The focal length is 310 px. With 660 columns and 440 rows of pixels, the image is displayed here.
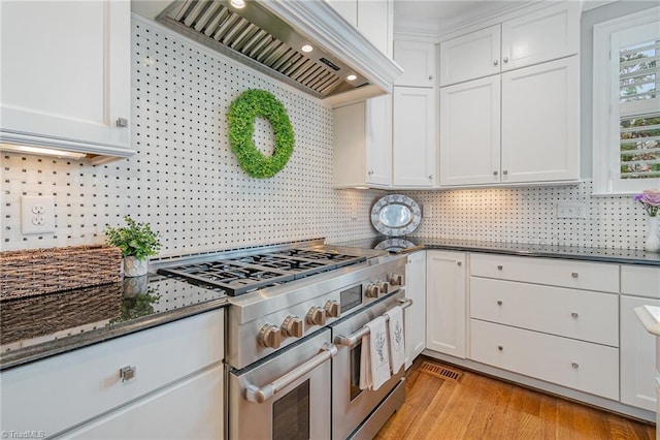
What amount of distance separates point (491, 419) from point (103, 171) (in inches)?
94.1

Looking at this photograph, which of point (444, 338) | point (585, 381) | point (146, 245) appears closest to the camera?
point (146, 245)

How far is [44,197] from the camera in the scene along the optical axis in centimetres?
110

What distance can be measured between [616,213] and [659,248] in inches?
12.5

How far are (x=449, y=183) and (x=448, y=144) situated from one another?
33 cm

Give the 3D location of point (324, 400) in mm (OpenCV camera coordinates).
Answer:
(-23, 734, 1276)

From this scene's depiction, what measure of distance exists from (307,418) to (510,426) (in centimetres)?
134

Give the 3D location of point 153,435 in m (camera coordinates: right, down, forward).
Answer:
(-0.46, 0.55, 0.81)

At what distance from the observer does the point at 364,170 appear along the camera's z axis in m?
2.28

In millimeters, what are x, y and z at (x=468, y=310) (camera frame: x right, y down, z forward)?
(1044, 679, 2355)

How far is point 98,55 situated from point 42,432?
0.98 m

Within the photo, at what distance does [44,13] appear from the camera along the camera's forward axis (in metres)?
0.84

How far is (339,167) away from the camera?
239 cm

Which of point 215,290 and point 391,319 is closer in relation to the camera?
point 215,290

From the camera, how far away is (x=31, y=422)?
2.03 feet

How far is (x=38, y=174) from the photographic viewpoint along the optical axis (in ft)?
3.56

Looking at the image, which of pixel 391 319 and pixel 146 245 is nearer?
pixel 146 245

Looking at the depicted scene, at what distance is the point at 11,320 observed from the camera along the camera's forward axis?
74 centimetres

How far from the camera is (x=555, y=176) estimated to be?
219 centimetres

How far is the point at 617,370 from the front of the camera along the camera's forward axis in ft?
6.06

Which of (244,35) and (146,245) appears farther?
(244,35)

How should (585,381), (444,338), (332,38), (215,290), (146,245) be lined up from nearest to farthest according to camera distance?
1. (215,290)
2. (146,245)
3. (332,38)
4. (585,381)
5. (444,338)

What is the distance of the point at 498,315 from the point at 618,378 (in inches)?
26.7
